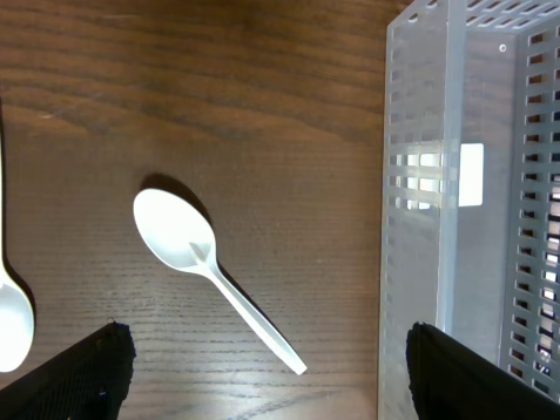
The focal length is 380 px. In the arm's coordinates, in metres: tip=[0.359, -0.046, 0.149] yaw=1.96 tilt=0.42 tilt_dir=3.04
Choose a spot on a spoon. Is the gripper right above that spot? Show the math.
Spoon: pixel (175, 230)
Where the gripper would land: (215, 240)
Gap right in the image ≈ -0.025 m
Gap up in the image ≈ 0.007 m
Image right, in the arm's axes = (cos(yaw), sin(yaw)) = (cos(1.96), sin(1.96)) = (-0.379, 0.925)
Image up, in the arm's axes = (-sin(yaw), cos(yaw)) = (-0.925, -0.379)
Move = gap right × image right + gap up × image up = -0.025 × (-0.379, 0.925) + 0.007 × (-0.925, -0.379) = (0.003, -0.026) m
Goal = tip + move = (0.359, -0.046) + (0.003, -0.026) = (0.362, -0.072) m
Distance to move = √(0.003² + (-0.026)²) = 0.026 m
Lined up (within 0.02 m)? 0.026 ≥ 0.02, so no
